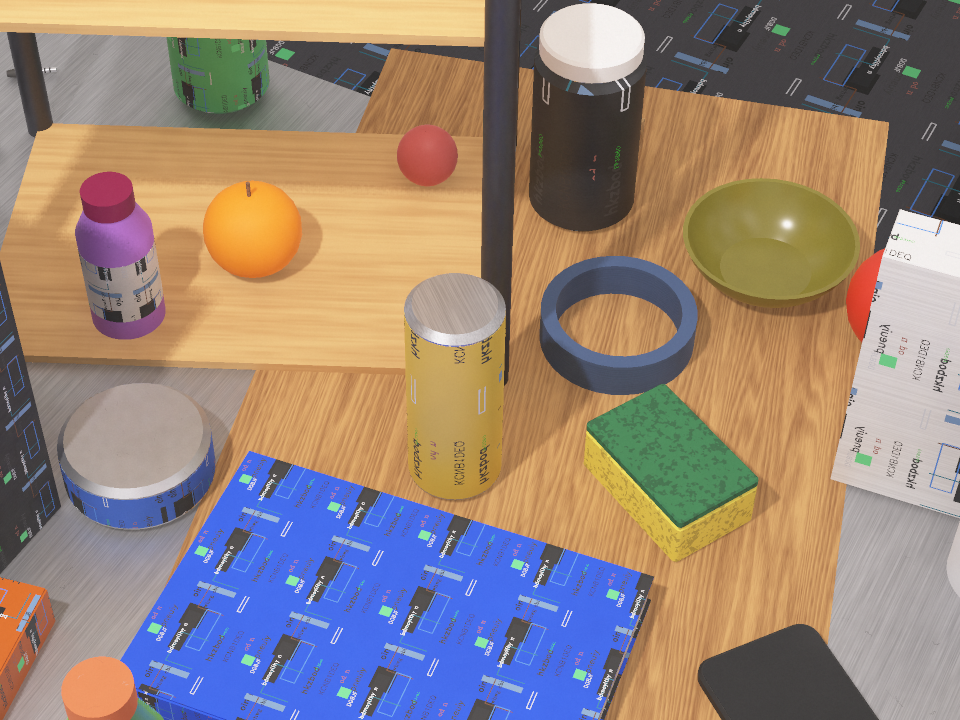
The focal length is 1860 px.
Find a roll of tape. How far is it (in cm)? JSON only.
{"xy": [611, 367], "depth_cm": 108.5}
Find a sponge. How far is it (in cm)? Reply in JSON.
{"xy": [670, 472], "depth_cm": 101.4}
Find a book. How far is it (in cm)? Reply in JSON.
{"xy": [378, 613], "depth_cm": 96.7}
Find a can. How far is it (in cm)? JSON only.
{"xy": [454, 384], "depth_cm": 97.1}
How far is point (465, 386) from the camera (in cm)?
97.3
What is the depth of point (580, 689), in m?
0.94
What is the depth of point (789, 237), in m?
1.19
